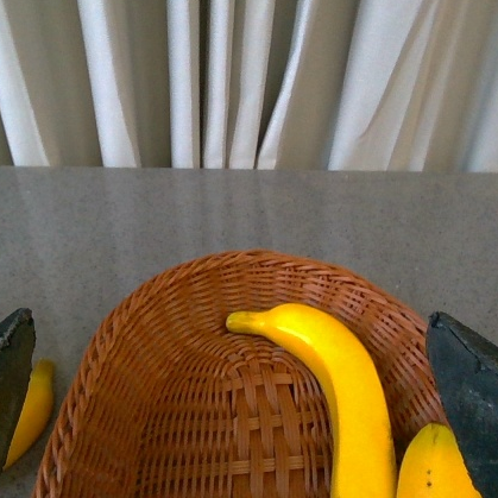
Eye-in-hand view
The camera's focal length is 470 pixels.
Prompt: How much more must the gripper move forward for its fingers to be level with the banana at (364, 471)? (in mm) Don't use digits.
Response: Seventy-five millimetres.

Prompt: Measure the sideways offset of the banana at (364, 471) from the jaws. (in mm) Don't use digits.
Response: Right: eighty-five millimetres.

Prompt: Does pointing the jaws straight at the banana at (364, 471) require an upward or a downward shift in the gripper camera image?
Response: Down.

